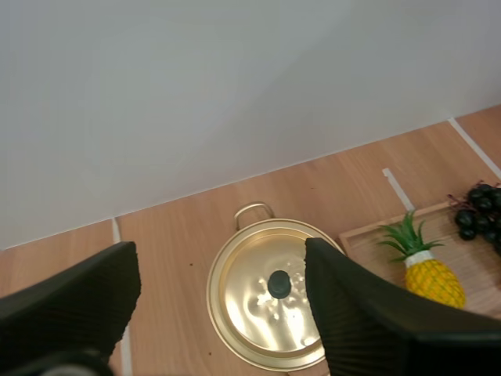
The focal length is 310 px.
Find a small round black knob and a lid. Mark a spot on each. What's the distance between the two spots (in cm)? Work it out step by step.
Small round black knob: at (279, 282), depth ≈ 32.8 cm
Lid: at (260, 312), depth ≈ 33.9 cm
Offset across the image ≈ 4.3 cm
Depth offset = 33.9 − 32.8 = 1.1 cm
Straight-line distance = √(offset across the image² + depth offset²) = √(4.3² + 1.1²) = 4.4 cm
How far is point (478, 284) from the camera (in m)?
0.395
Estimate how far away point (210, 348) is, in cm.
39.0
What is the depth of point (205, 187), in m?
0.511
